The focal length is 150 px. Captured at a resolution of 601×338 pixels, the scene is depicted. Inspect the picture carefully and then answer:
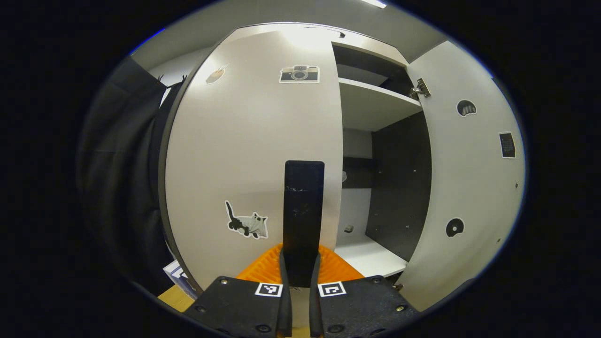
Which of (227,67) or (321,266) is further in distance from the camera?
(227,67)

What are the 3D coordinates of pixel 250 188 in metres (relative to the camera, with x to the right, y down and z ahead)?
(-0.062, 0.025, 0.179)

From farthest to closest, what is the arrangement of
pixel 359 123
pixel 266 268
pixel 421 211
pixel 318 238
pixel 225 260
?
pixel 359 123
pixel 421 211
pixel 225 260
pixel 318 238
pixel 266 268

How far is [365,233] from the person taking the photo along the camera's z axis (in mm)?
492

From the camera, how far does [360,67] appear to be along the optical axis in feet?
1.038

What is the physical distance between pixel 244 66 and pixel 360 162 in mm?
462

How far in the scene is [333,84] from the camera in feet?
0.591

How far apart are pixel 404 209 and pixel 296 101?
37.7 centimetres

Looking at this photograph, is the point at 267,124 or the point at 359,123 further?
the point at 359,123

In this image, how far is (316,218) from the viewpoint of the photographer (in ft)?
0.434

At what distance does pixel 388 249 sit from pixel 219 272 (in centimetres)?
44.2

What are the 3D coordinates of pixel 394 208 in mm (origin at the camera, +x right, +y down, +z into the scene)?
(268, 120, 357)

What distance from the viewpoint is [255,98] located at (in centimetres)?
18.6

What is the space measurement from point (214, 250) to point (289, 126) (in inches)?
9.27

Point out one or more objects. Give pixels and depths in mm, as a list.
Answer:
- dark side panel (399, 188): 349 mm
- white shelf (375, 101): 280 mm

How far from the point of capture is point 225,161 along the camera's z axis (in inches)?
7.12

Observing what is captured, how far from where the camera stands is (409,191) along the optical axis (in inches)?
11.97

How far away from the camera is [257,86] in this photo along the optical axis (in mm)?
187
